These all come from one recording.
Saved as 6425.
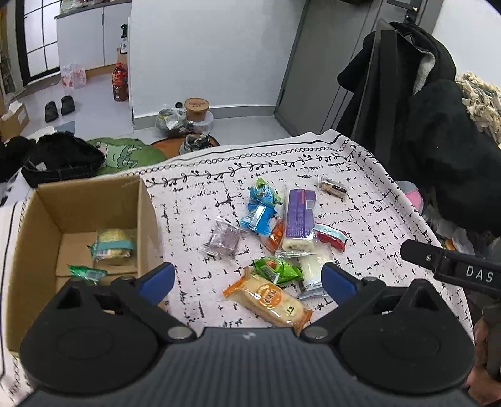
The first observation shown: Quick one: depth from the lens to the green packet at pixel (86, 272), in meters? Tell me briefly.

I'd say 0.207 meters.

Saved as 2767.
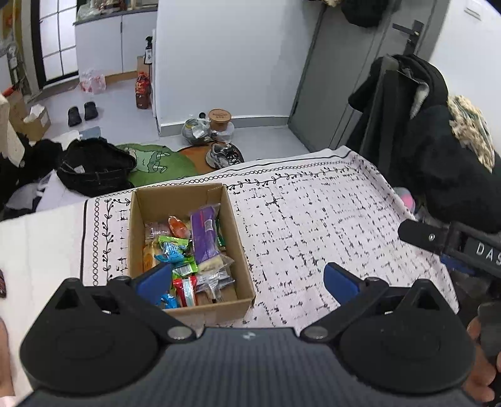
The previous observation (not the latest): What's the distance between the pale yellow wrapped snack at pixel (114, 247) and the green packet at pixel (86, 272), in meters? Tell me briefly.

roughly 0.050 meters

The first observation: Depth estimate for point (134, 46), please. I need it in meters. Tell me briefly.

Looks like 0.835 meters.

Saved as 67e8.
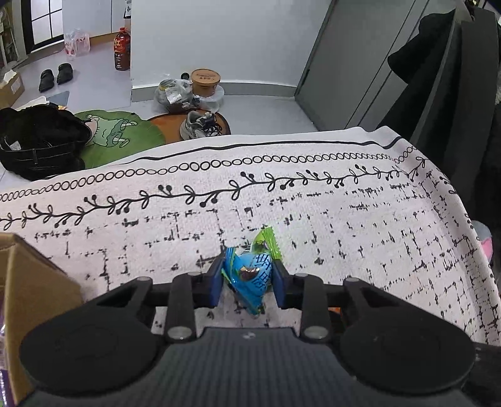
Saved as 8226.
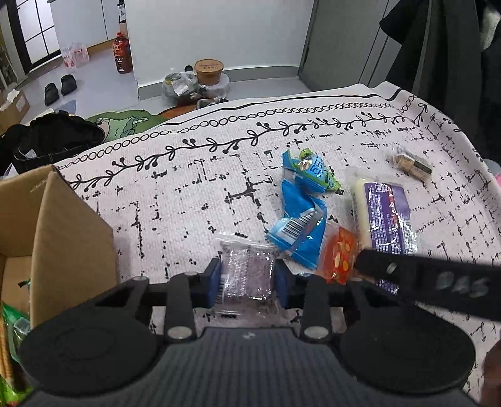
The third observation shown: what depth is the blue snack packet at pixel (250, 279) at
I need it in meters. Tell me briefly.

Looks like 0.130 meters.

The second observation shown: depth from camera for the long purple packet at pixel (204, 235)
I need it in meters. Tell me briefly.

Approximately 0.343 meters.

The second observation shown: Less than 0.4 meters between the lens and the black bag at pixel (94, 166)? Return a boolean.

false

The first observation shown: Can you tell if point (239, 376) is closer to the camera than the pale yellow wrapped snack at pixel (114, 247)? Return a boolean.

true

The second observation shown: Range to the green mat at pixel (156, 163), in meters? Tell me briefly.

1.143 meters.

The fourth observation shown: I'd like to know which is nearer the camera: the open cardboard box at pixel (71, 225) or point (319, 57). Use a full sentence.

It looks like the open cardboard box at pixel (71, 225) is nearer.

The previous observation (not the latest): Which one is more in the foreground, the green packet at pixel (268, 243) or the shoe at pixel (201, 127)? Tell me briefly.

The green packet is in front.

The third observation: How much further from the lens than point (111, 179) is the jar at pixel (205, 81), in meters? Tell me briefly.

That's about 0.683 meters.

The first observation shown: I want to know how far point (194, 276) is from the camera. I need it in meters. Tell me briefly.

Somewhere near 0.271 meters.

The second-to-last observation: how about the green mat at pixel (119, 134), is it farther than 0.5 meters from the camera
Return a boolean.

true

